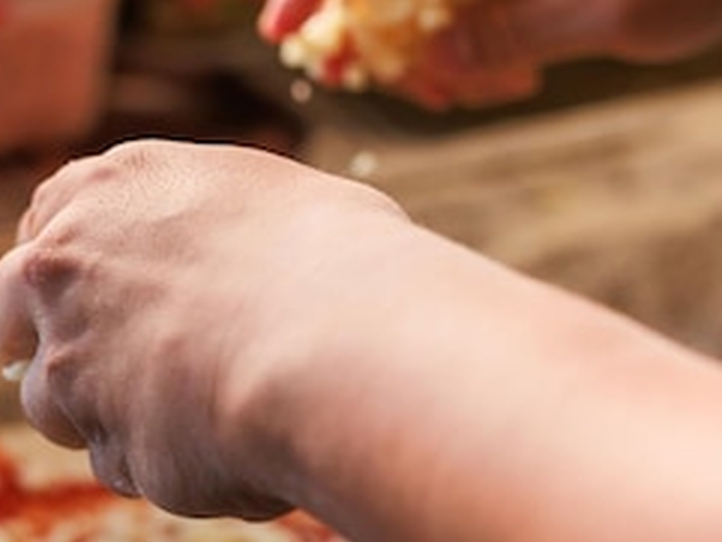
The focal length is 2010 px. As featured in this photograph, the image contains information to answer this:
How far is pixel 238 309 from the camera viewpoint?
532 mm

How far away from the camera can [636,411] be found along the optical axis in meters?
0.46

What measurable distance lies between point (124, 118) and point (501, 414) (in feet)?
2.95

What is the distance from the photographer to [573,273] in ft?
3.96

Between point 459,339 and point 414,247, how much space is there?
45mm

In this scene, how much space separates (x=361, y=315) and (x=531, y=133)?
0.86 m

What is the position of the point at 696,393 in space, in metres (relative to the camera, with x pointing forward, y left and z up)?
(0.47, -0.08, -0.03)

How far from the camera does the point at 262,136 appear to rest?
132 cm

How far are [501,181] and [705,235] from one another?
0.14m

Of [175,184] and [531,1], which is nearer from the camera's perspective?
[175,184]

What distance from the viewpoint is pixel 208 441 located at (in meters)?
0.53

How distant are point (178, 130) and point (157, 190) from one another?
2.45ft

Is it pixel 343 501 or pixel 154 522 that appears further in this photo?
pixel 154 522

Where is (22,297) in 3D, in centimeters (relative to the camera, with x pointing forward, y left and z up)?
(60, 10, -1)

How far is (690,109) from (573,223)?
19 centimetres

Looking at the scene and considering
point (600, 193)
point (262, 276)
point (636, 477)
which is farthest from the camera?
point (600, 193)

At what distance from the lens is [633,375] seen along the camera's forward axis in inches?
18.7

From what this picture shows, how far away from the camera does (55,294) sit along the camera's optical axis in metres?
0.59

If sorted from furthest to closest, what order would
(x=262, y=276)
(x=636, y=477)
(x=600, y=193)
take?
1. (x=600, y=193)
2. (x=262, y=276)
3. (x=636, y=477)

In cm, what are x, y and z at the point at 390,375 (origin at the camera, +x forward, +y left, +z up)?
(49, -1, -3)

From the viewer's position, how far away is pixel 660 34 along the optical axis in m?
0.92

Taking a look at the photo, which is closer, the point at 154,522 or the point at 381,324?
the point at 381,324

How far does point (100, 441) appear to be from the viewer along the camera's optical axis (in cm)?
59
